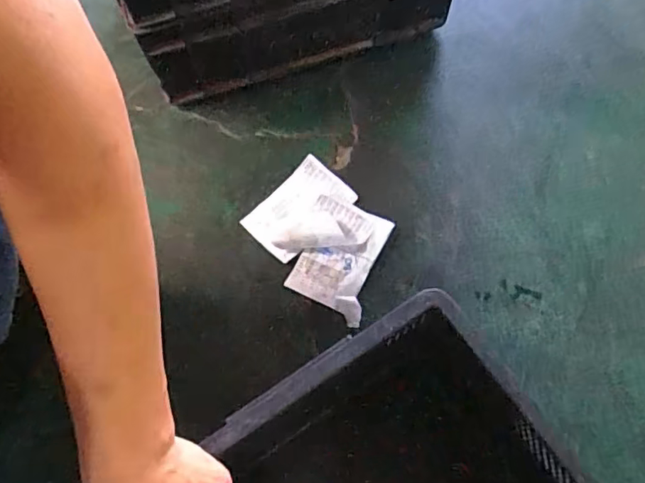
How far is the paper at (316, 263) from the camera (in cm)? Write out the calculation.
Endpoints: (239, 222), (360, 324)
True size ≈ 15.1 cm
Size in the image = √((360 − 239)² + (324 − 222)²) = 158 px
Focal length ≈ 540 px
Distance = focal length × true size / size in the image = 540 × 15.1 / 158 = 51.6 cm
